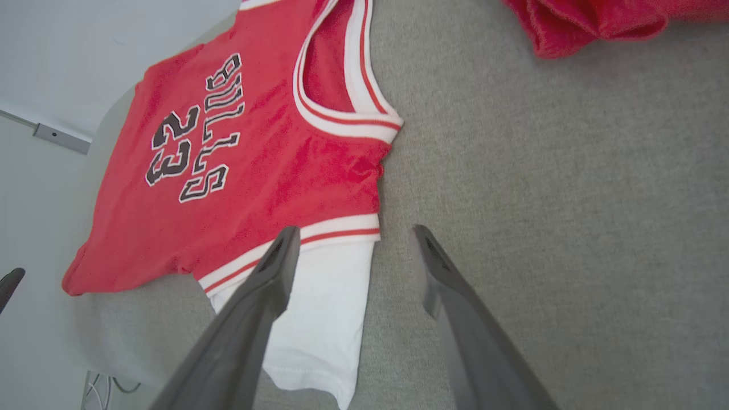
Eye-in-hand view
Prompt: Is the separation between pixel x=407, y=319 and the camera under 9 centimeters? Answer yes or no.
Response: No

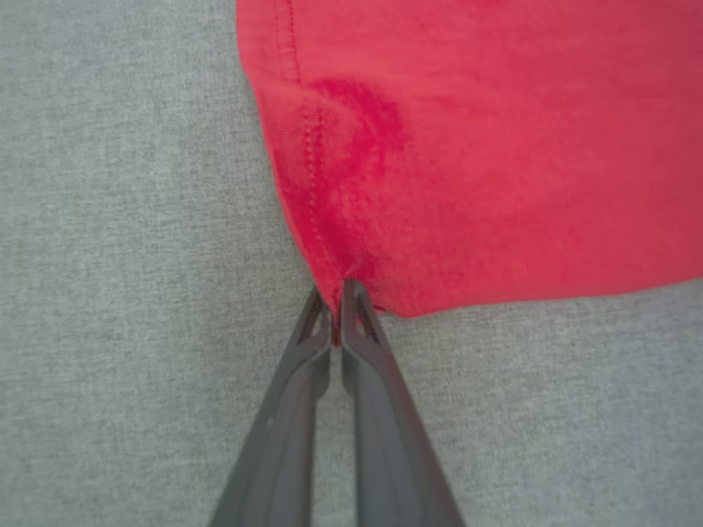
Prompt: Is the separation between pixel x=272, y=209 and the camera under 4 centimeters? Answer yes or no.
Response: No

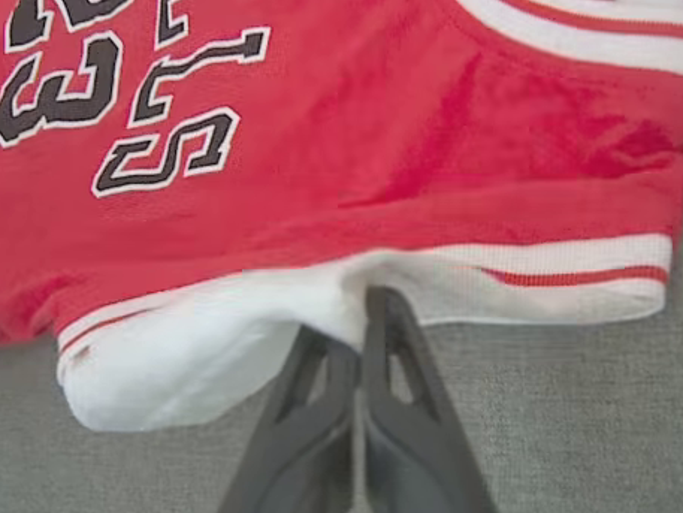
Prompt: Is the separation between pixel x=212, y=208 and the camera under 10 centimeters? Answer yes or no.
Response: No

